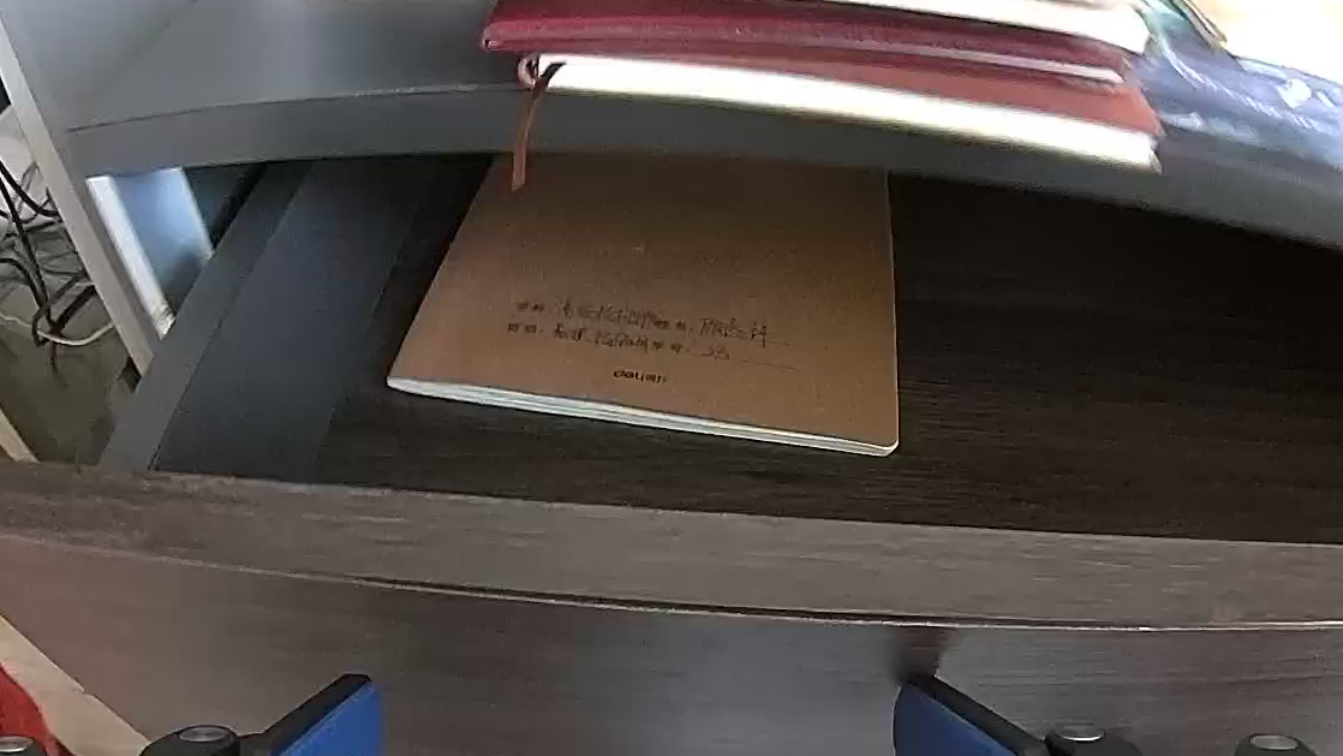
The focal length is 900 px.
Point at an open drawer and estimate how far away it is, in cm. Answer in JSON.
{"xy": [753, 577], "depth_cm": 12.9}
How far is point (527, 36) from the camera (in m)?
0.174
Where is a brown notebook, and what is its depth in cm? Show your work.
Position in the image: (669, 301)
Opposite edges: (441, 262), (895, 316)
Span in the image = sqrt((895 - 441)**2 + (316 - 262)**2) = 457 px
Actual span ~ 17.8 cm
Distance from the camera = focal length * actual span / span in the image = 900 * 17.8 / 457 = 35.1 cm
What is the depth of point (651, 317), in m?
0.325
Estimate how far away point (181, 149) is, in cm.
20.7
